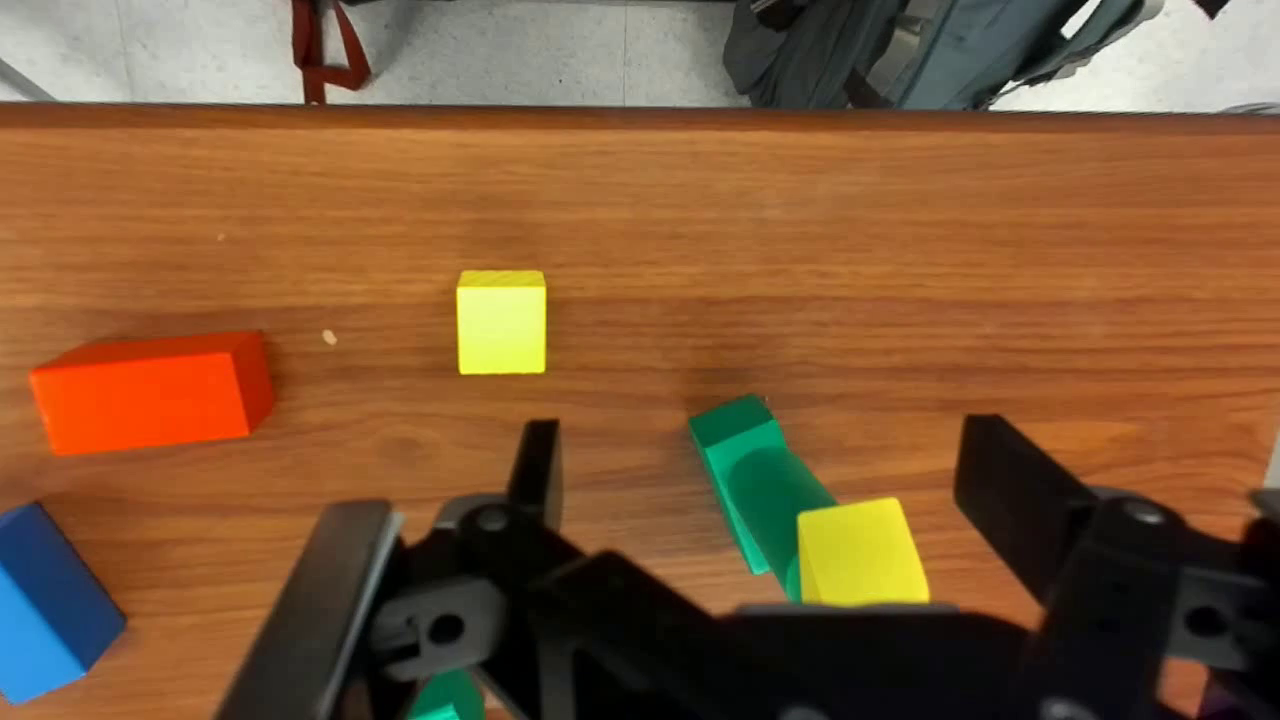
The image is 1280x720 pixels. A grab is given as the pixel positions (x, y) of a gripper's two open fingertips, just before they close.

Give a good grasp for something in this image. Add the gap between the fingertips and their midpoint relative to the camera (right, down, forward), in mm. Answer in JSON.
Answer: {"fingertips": [[435, 314], [574, 312]], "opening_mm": 50, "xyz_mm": [-49, -18, 266]}

